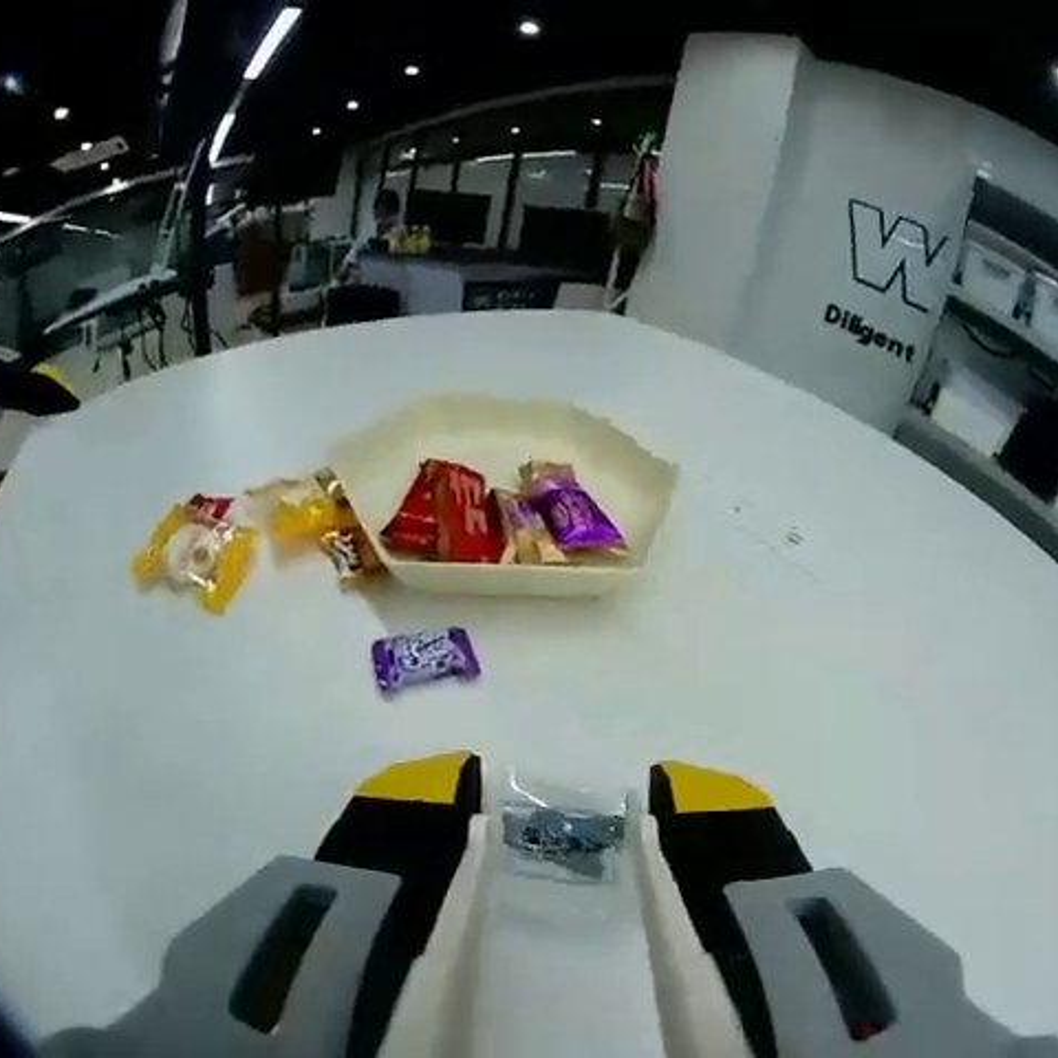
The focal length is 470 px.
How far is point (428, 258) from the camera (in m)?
2.011
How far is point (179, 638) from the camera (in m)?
0.169
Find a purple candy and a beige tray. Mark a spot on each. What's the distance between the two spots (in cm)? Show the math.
Purple candy: at (411, 660), depth ≈ 18.6 cm
Beige tray: at (490, 435), depth ≈ 35.2 cm
Gap across the image ≈ 13.6 cm
Depth gap = 35.2 - 18.6 = 16.6 cm
Total distance = √(gap across the image² + depth gap²) = √(13.6² + 16.6²) = 21.5 cm
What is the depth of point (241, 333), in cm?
312.3
